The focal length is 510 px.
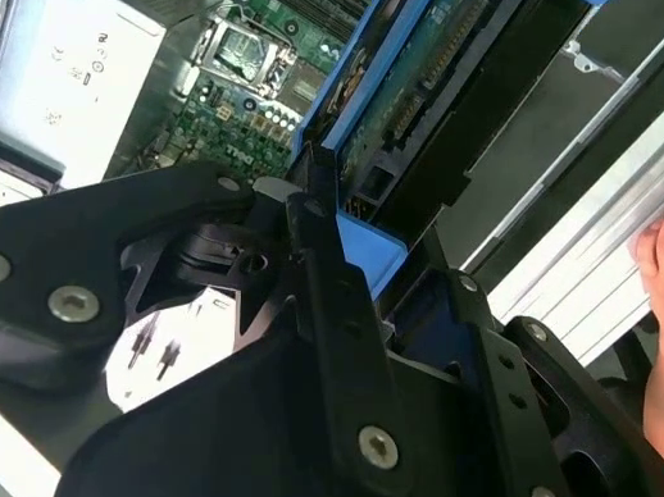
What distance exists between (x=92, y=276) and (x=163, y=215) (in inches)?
0.84

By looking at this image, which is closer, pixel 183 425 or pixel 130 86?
pixel 183 425

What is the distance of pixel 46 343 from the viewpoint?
0.200 feet

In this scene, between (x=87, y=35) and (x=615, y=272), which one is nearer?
(x=87, y=35)

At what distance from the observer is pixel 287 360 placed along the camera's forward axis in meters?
0.08

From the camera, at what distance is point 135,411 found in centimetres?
6.2

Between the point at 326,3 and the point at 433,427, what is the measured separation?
0.38 meters

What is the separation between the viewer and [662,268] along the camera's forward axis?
504mm

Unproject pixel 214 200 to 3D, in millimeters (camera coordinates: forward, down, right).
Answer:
(103, -10, -24)

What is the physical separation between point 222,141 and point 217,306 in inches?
8.10

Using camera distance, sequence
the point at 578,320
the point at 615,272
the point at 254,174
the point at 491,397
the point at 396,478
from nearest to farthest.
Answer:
the point at 396,478
the point at 491,397
the point at 254,174
the point at 615,272
the point at 578,320

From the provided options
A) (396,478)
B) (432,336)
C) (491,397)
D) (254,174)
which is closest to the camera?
(396,478)

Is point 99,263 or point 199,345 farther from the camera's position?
point 199,345

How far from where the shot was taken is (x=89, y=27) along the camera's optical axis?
0.910 feet

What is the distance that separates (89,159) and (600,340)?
57.2 cm

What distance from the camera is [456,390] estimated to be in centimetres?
9.1

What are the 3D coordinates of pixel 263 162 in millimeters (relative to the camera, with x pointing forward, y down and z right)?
(468, -80, -63)

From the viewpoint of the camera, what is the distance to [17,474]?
0.205 feet

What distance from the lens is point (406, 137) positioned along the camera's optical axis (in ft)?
0.40

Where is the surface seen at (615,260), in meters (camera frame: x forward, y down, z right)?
(0.540, 0.013, 0.303)

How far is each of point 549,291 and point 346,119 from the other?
0.49 metres

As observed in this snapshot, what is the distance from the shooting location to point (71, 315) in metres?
0.07

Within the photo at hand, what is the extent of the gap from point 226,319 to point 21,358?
0.54 m
